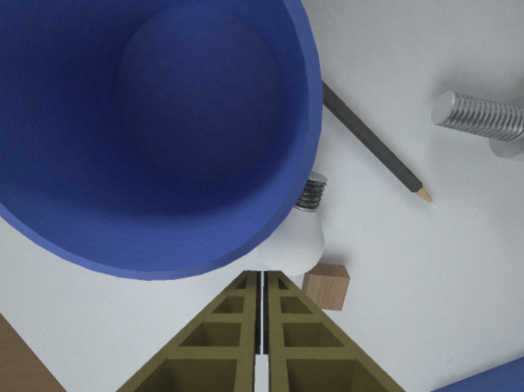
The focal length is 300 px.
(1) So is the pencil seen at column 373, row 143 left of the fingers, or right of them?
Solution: Right
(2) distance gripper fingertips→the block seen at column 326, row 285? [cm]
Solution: 8.5 cm
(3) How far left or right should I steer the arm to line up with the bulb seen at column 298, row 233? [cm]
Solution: Right by 1.7 cm
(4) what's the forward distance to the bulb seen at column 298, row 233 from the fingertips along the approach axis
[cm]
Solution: 4.2 cm
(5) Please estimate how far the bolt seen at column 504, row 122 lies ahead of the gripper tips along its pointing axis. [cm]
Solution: 5.3 cm
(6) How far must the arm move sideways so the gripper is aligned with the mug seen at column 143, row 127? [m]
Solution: Left by 0.061 m
